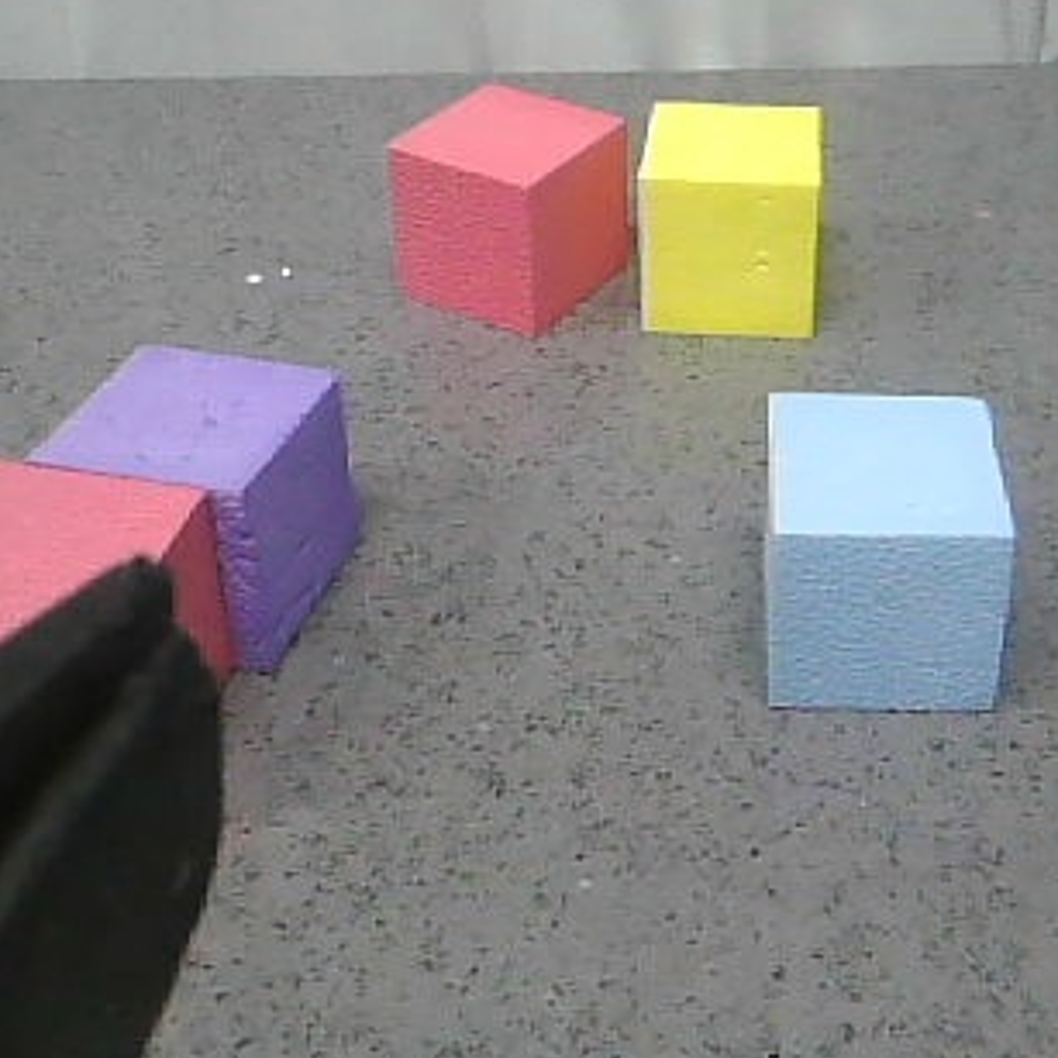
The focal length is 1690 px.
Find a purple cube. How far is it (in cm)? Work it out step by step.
Location: (249, 429)
Edges: (125, 361), (338, 568)
Apparent span = √((338 − 125)² + (568 − 361)²) = 297 px
Physical span ≈ 8.1 cm
Depth = focal length × physical span / apparent span = 1690 × 8.1 / 297 = 46.1 cm
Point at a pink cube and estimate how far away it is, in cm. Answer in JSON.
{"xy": [511, 184], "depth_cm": 55.8}
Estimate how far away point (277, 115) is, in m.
0.738
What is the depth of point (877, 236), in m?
0.653
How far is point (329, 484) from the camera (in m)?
0.468
